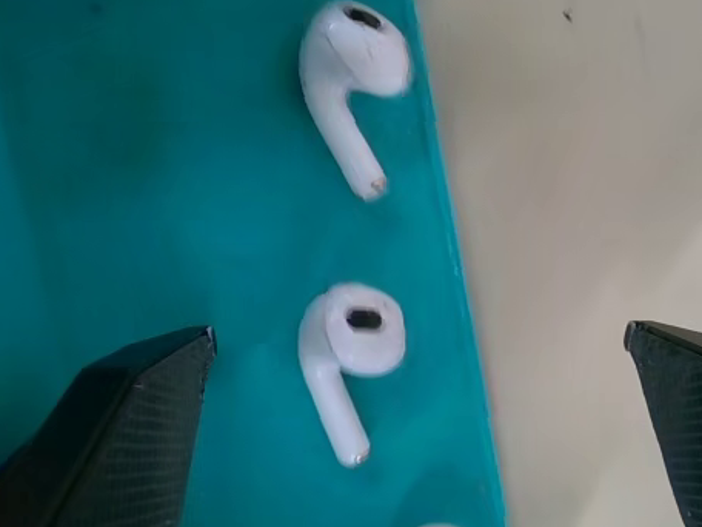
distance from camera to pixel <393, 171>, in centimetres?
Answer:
It's 13 centimetres away.
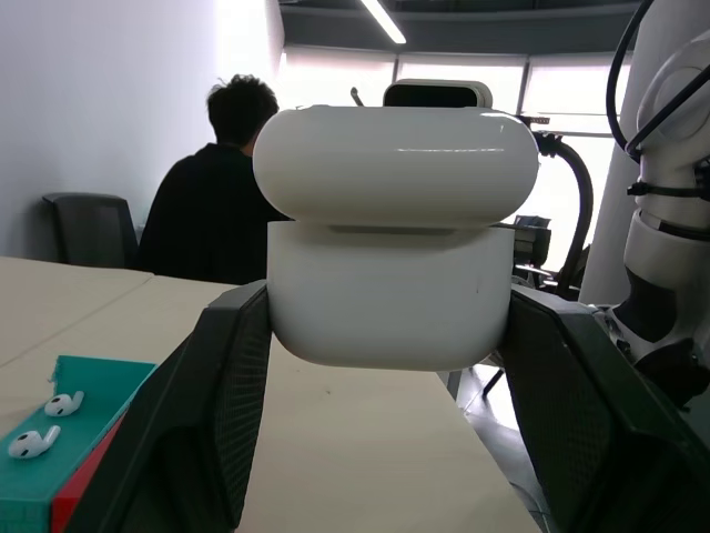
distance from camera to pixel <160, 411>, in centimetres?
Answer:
It's 6 centimetres away.
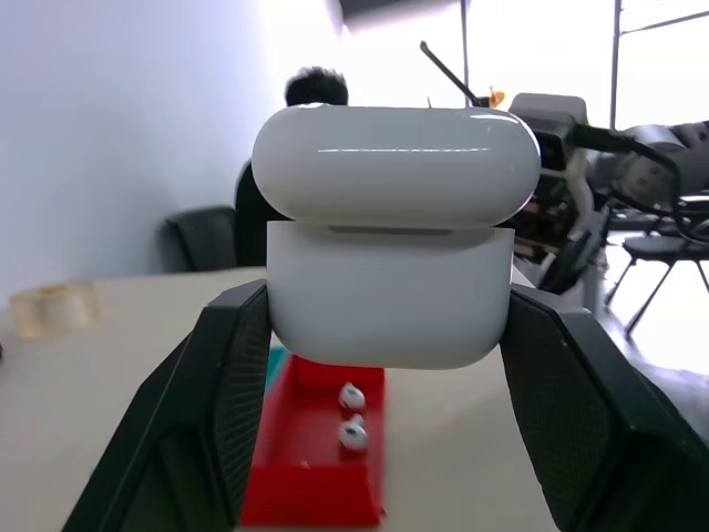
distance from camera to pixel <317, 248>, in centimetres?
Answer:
It's 9 centimetres away.
